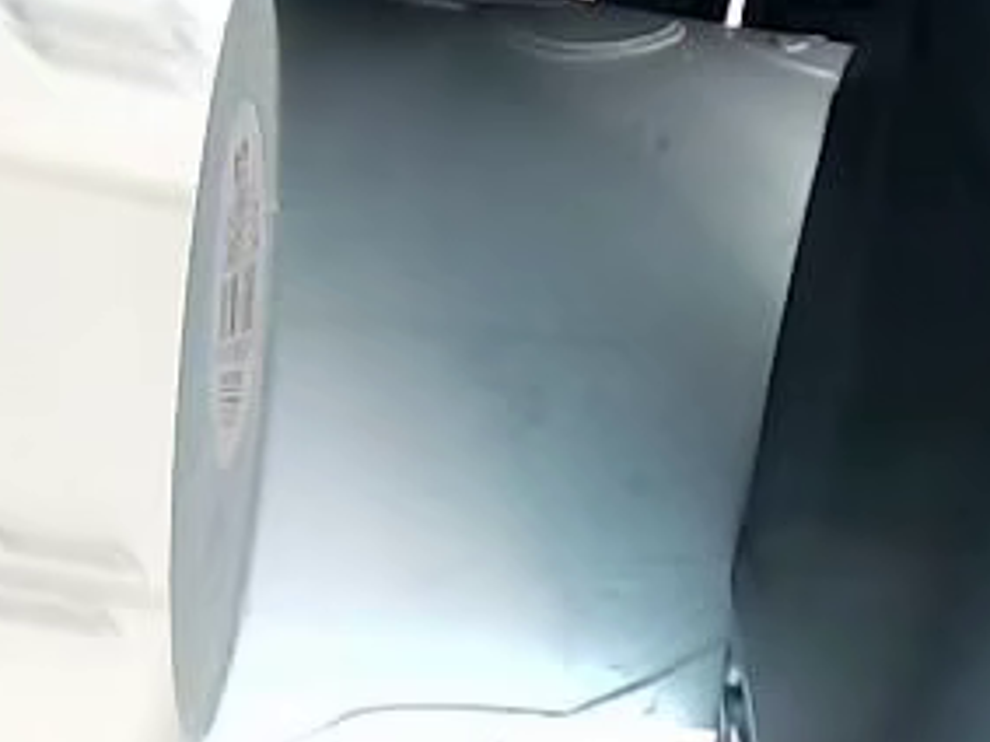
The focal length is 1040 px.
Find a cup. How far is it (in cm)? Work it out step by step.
Pixel: (477, 393)
Edge pixels: (427, 709), (541, 4)
Apparent size = sqrt((541 - 427)**2 + (709 - 4)**2) = 714 px
Real size ~ 5.5 cm
Depth = focal length * real size / apparent size = 1040 * 5.5 / 714 = 8.0 cm
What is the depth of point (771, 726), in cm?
6.6
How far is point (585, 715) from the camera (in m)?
0.074
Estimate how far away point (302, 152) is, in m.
0.076
